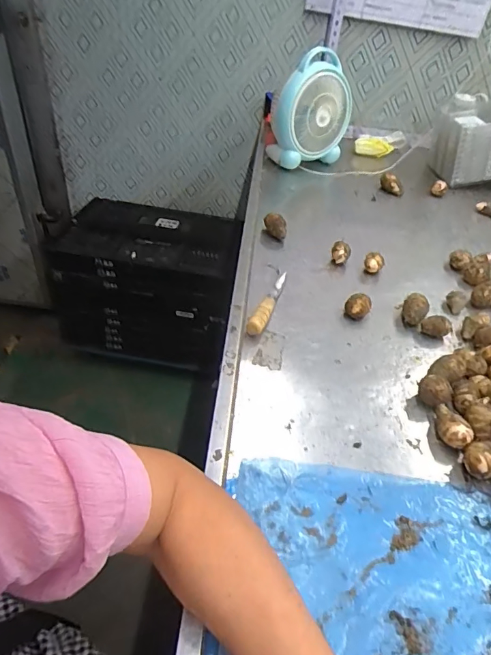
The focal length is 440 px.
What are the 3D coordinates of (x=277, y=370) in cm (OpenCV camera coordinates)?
(4.4, 5.9, 60.5)

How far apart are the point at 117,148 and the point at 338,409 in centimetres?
133.5

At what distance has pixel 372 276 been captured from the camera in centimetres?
80.7

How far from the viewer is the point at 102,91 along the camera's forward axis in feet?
4.612

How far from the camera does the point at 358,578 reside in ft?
1.343

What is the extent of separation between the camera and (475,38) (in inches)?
46.83

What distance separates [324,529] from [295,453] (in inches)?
3.56

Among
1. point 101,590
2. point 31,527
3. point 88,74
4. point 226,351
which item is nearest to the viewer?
point 31,527

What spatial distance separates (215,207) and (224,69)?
437 mm

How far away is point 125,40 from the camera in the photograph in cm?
130.4

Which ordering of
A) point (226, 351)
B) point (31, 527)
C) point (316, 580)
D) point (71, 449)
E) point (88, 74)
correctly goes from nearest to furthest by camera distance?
point (31, 527), point (71, 449), point (316, 580), point (226, 351), point (88, 74)

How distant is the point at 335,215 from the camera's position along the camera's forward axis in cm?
100.9

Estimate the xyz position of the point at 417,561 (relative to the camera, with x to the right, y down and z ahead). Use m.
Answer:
(0.168, 0.229, 0.428)

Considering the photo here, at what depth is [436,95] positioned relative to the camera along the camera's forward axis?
129.7cm

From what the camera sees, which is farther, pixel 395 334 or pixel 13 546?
pixel 395 334

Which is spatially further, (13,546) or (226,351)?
(226,351)

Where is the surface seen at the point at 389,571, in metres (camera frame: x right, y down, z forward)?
(0.138, 0.233, 0.417)

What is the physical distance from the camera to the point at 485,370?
61.0 cm

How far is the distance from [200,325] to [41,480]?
45.23 inches

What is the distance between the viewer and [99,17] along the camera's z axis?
1.280m

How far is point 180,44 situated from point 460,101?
81.7 cm

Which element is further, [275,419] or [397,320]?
[397,320]

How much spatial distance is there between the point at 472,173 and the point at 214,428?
3.324 feet
